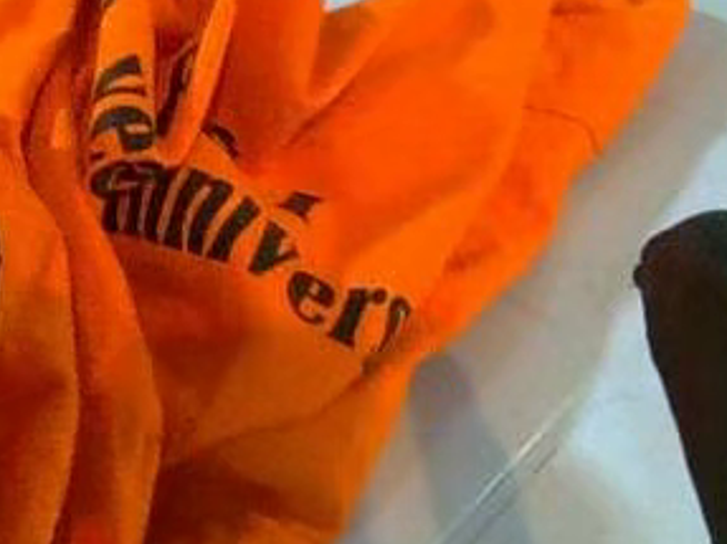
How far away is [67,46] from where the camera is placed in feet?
0.629

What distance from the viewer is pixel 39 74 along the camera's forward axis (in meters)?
0.182

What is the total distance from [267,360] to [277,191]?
0.144ft

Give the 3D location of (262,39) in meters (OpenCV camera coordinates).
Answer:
(-0.021, -0.048, 0.208)

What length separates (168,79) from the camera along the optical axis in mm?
194

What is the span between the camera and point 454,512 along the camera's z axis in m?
0.213

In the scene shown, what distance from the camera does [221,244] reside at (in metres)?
0.182

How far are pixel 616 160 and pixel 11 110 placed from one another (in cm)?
19.7

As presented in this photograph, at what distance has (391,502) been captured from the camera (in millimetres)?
216

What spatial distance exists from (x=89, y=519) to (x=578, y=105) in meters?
0.183

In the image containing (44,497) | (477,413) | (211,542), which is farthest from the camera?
(477,413)

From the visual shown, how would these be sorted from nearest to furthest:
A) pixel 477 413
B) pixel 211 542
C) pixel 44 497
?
1. pixel 44 497
2. pixel 211 542
3. pixel 477 413

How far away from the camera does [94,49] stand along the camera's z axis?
0.194 metres

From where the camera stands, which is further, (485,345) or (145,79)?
(485,345)

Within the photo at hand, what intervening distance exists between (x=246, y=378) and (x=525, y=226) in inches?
3.73

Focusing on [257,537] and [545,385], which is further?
[545,385]

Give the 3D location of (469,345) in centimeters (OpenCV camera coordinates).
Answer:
(2.4, 1.7, 25.3)

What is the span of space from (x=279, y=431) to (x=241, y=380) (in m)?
0.012

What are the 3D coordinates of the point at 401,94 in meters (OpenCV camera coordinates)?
(0.008, -0.041, 0.238)

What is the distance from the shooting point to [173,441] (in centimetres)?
17.4

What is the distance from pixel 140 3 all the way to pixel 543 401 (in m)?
0.122

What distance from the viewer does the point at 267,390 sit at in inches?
7.07

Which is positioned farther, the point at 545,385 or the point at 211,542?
the point at 545,385
